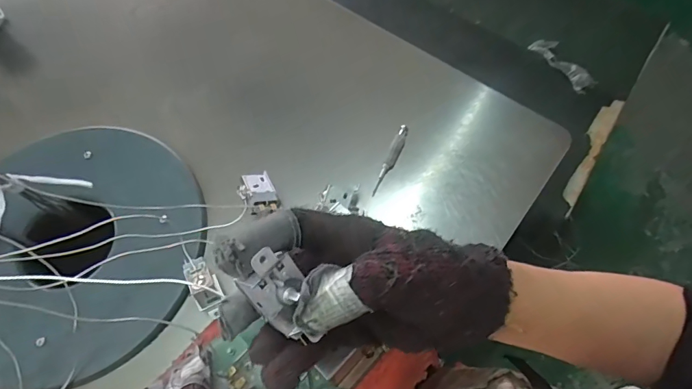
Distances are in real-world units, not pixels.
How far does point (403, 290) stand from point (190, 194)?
1.244ft

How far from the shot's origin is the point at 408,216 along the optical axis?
1.671 feet

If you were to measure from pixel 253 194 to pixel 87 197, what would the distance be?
219 mm

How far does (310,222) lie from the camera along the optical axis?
0.257m

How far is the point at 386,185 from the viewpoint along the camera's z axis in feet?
1.734

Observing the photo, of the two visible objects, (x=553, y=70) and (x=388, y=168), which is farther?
(x=553, y=70)

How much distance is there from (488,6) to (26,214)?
40.69 inches

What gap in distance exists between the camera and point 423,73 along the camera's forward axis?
602 mm

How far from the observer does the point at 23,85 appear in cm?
65.8

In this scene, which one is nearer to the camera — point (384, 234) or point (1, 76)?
point (384, 234)

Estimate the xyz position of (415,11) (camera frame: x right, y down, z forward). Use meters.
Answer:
(0.161, -0.422, 0.976)

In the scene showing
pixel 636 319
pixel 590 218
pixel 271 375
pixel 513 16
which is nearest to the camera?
pixel 271 375

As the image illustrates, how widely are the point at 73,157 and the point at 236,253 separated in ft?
1.422

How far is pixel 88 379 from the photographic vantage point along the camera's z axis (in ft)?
1.444

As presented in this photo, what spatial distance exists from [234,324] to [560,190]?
0.725 metres

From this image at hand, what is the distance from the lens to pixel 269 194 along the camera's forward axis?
479 millimetres

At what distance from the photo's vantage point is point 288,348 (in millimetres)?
252

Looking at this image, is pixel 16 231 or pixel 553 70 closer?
pixel 16 231

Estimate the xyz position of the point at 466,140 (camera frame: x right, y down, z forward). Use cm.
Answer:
(16.0, -7.2, 55.9)

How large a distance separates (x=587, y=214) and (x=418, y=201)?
4.211ft

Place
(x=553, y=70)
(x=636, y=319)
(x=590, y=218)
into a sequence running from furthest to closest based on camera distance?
(x=590, y=218) > (x=553, y=70) > (x=636, y=319)

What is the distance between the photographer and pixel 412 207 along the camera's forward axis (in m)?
0.515

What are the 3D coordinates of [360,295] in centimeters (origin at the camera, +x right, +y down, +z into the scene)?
(0.8, 5.3, 22.3)
